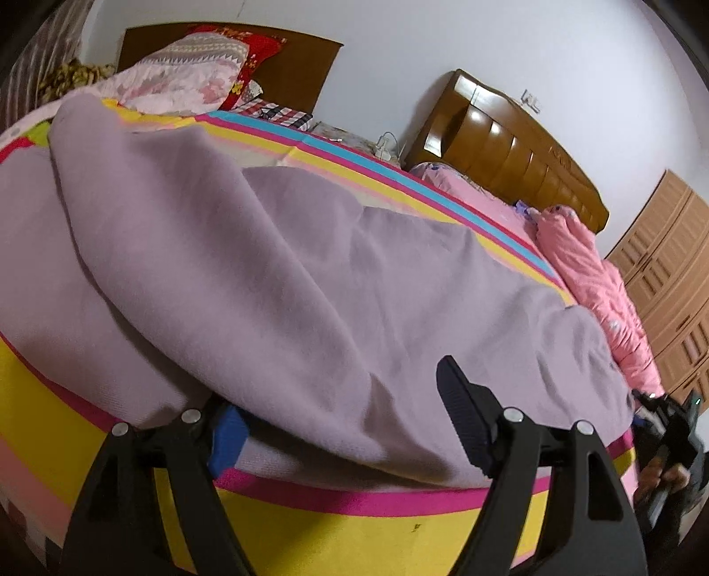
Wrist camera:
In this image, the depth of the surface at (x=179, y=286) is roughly 10.2 cm.
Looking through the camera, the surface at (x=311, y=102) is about 123.7 cm away.
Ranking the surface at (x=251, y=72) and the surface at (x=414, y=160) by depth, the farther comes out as the surface at (x=414, y=160).
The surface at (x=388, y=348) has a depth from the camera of 15.9 cm.
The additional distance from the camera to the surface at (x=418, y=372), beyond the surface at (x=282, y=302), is 3.5 cm.
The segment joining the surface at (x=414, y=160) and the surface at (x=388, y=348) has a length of 146.2 cm.
